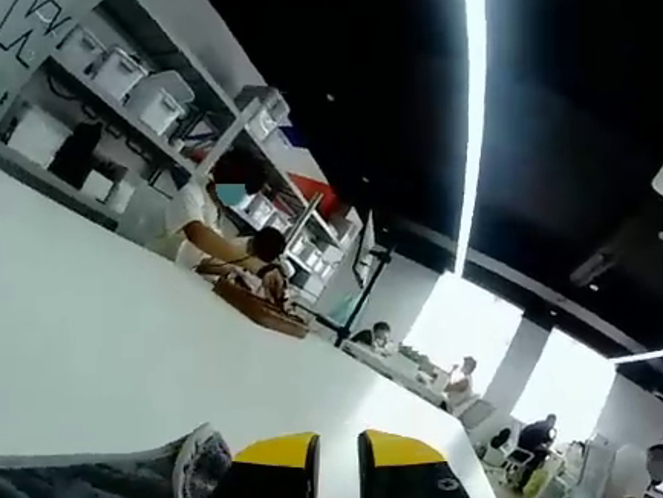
Between the surface at column 109, row 201 and the surface at column 579, row 389, which is further from where the shot was taken?
The surface at column 579, row 389
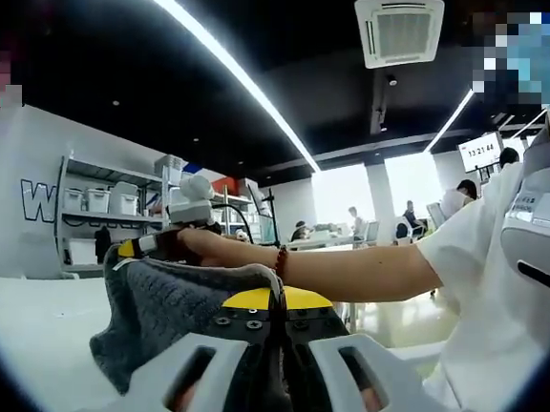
Between the surface at column 412, row 170 and the surface at column 300, row 264, which is further from where the shot was taken?
The surface at column 412, row 170
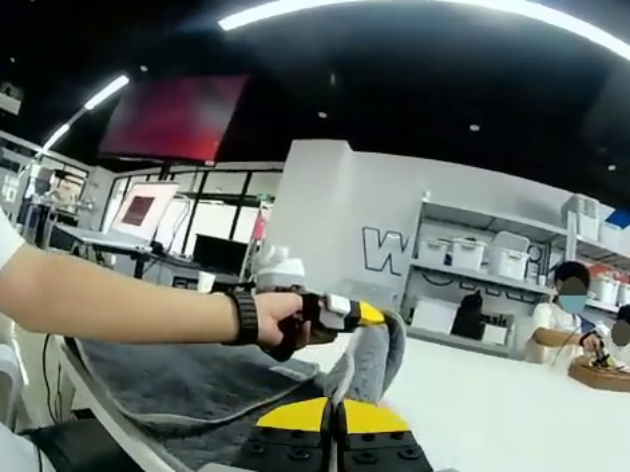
Between the surface at column 436, row 179 and the white table at pixel column 526, row 432, which is further from where the shot was taken?
The surface at column 436, row 179
